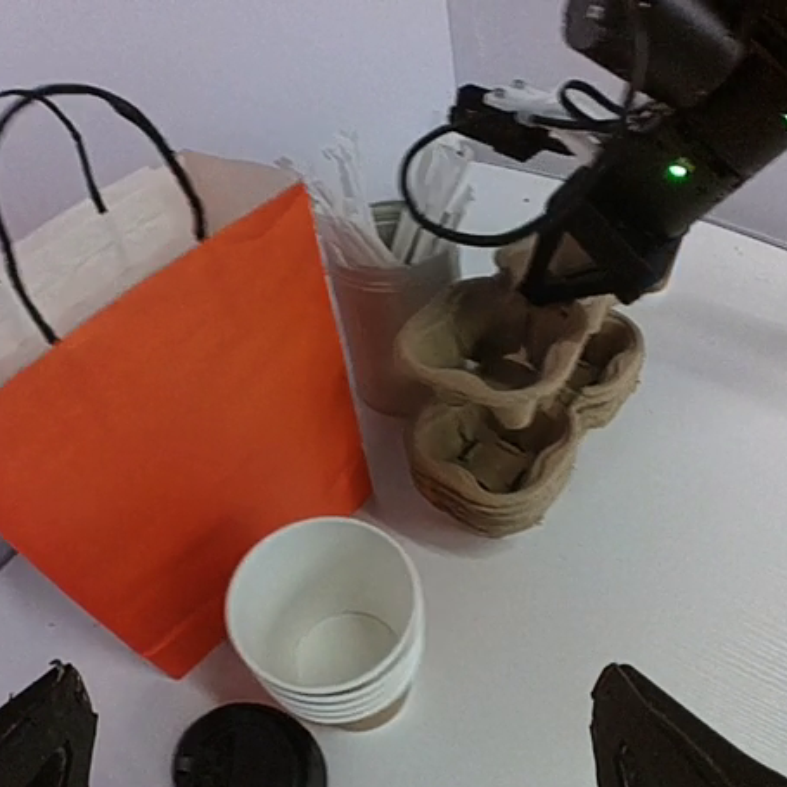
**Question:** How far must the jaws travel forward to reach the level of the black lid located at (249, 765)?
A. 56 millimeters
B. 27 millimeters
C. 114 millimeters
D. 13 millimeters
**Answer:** C.

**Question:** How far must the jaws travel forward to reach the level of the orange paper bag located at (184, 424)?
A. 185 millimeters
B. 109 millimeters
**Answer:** A.

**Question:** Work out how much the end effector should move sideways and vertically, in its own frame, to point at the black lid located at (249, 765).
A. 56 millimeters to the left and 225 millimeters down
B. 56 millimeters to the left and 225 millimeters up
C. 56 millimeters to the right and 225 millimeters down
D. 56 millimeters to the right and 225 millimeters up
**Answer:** A.

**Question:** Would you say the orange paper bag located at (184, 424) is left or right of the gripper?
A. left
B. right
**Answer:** A.

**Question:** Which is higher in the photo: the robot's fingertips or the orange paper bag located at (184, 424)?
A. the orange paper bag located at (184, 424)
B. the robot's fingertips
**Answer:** A.

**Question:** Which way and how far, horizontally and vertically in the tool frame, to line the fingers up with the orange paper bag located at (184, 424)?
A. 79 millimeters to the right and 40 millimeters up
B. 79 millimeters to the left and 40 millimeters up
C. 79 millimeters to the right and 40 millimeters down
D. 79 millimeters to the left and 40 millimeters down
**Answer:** D.

